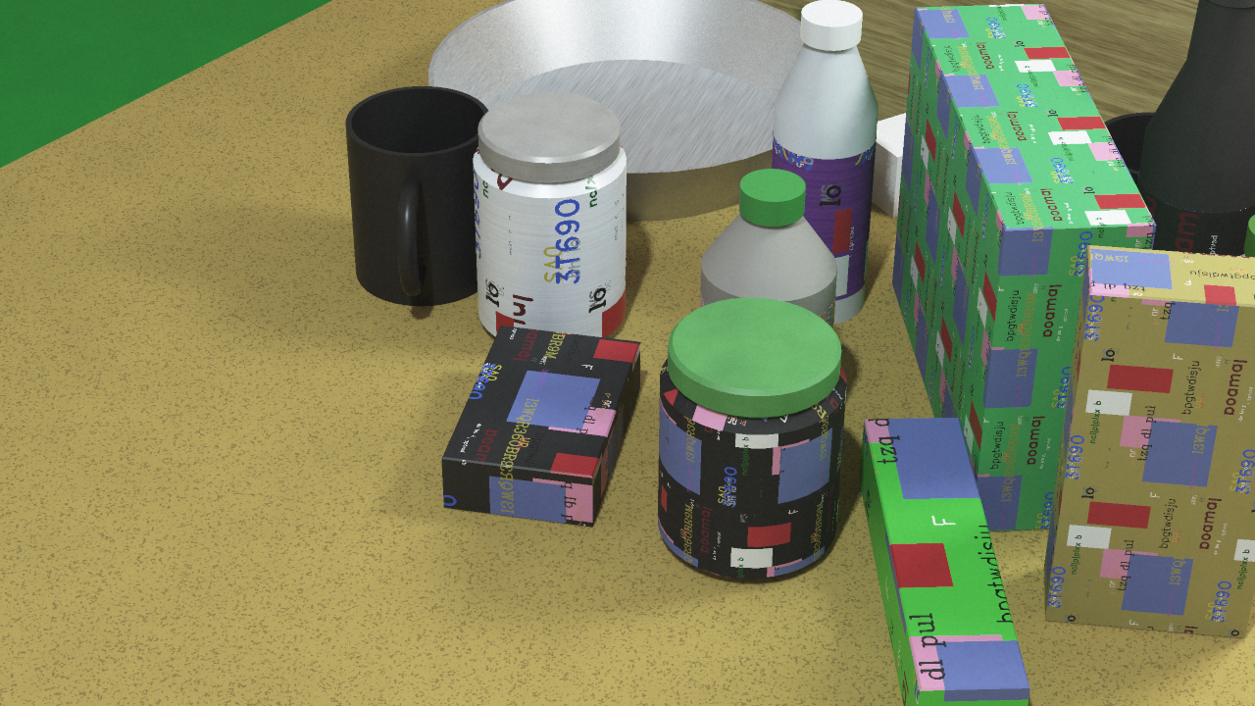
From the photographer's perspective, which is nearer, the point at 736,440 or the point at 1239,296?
the point at 1239,296

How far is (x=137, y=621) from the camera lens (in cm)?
104.2

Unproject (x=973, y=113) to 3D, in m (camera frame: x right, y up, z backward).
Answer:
(0.159, 0.110, -1.088)

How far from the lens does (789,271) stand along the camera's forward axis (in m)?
1.080

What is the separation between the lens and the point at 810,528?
3.463 feet

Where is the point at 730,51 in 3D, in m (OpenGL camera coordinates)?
(0.064, 0.186, -1.461)

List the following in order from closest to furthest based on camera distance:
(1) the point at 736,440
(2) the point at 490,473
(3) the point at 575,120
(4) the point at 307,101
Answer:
(1) the point at 736,440, (2) the point at 490,473, (3) the point at 575,120, (4) the point at 307,101

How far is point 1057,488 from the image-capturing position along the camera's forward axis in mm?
1035

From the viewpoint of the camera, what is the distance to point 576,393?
113.5 centimetres

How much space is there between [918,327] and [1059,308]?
0.589 feet

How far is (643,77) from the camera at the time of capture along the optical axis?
4.784 feet

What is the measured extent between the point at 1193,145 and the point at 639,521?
0.311 metres

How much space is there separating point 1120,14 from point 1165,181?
0.624 meters

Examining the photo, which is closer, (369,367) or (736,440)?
(736,440)

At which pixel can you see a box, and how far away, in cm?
(937,567), 101.6 cm

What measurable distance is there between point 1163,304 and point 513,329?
0.358 m

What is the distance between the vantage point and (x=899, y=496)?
1057 mm

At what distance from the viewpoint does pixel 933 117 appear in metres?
1.143
